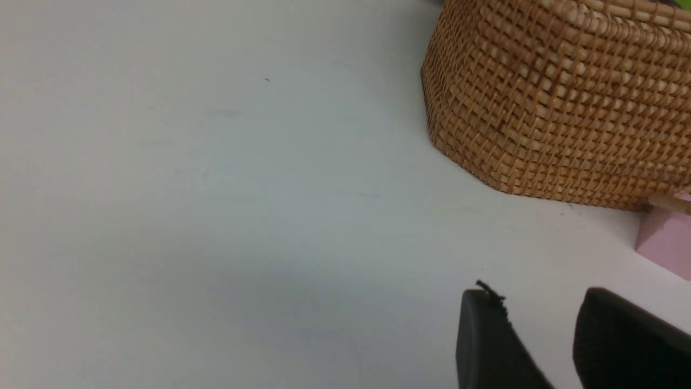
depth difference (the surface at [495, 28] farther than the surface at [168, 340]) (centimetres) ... 7.5
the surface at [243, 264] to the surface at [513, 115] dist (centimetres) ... 17.8
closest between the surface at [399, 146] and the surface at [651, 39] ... surface at [651, 39]
